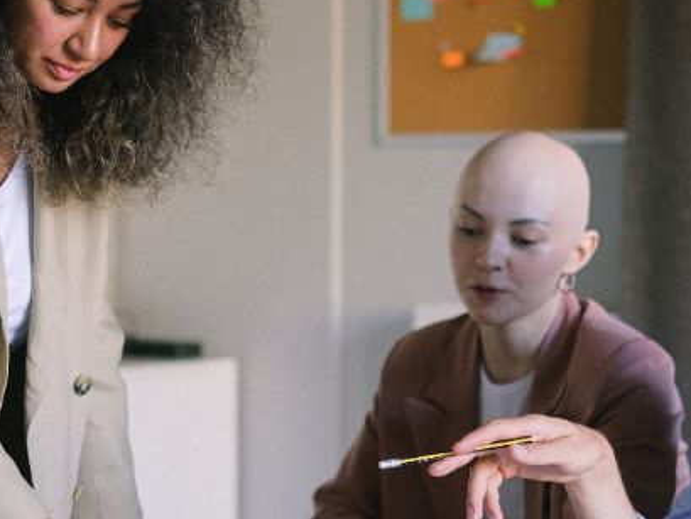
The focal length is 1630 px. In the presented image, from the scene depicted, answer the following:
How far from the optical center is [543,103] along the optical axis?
3.59 m

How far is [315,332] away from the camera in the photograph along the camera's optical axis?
12.7 ft

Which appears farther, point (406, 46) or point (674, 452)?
point (406, 46)

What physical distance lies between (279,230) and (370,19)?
0.55 m

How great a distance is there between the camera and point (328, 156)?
3.81 metres

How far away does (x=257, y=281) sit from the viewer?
13.0 ft

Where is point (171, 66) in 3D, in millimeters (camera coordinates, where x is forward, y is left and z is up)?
(1835, 196, 217)

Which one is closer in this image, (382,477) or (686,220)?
(382,477)

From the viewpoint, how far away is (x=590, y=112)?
355 cm

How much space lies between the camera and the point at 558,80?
3570 mm

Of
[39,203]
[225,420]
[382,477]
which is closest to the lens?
[39,203]

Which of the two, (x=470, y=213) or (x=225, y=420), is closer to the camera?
(x=470, y=213)

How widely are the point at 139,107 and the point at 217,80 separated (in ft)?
0.39

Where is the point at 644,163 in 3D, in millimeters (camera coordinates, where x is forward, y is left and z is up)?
(3374, -619, 199)

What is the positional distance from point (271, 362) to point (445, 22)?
921mm

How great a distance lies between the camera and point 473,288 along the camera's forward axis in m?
2.16

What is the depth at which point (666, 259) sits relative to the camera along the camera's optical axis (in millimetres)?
3388

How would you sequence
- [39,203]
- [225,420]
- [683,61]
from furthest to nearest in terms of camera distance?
[225,420] > [683,61] > [39,203]

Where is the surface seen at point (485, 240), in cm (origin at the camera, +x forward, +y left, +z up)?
(219, -19, 3)

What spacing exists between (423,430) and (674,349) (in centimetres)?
132

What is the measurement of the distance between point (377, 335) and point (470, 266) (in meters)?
1.59

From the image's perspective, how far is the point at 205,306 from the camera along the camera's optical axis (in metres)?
4.06

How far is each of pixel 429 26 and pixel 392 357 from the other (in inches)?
61.4
